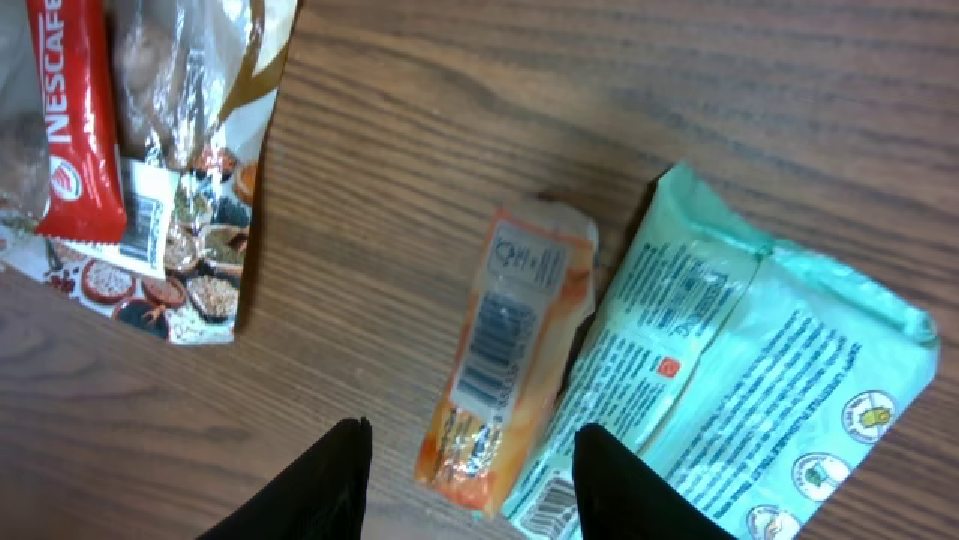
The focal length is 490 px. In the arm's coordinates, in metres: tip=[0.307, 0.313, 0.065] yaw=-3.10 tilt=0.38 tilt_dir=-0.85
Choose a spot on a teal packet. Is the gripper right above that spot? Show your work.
Teal packet: pixel (754, 366)
Going straight down, the gripper lands at: (493, 409)
Offset right in the picture ≈ 0.062 m
Offset up in the picture ≈ 0.006 m
Picture right, in the arm's axes = (cos(yaw), sin(yaw)) = (cos(-3.10), sin(-3.10)) = (-0.999, -0.042)
Picture up, in the arm's axes = (-sin(yaw), cos(yaw)) = (0.042, -0.999)
Move = offset right × picture right + offset up × picture up = 0.062 × (-0.999, -0.042) + 0.006 × (0.042, -0.999) = (-0.062, -0.009) m
Target = tip + move = (0.307, 0.313) + (-0.062, -0.009) = (0.245, 0.304) m
Distance to move = √((-0.062)² + (-0.009)²) = 0.063 m
Lined up (within 0.02 m)? 0.063 ≥ 0.02, so no
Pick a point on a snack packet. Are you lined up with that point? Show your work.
Snack packet: pixel (531, 294)
Going straight down, the gripper lands at: (493, 409)
Offset right in the picture ≈ 0.008 m
Offset up in the picture ≈ 0.028 m
Picture right, in the arm's axes = (cos(yaw), sin(yaw)) = (cos(-3.10), sin(-3.10)) = (-0.999, -0.042)
Picture up, in the arm's axes = (-sin(yaw), cos(yaw)) = (0.042, -0.999)
Move = offset right × picture right + offset up × picture up = 0.008 × (-0.999, -0.042) + 0.028 × (0.042, -0.999) = (-0.007, -0.028) m
Target = tip + move = (0.307, 0.313) + (-0.007, -0.028) = (0.300, 0.285) m
Distance to move = √((-0.007)² + (-0.028)²) = 0.029 m
Lined up (within 0.02 m)? 0.029 ≥ 0.02, so no
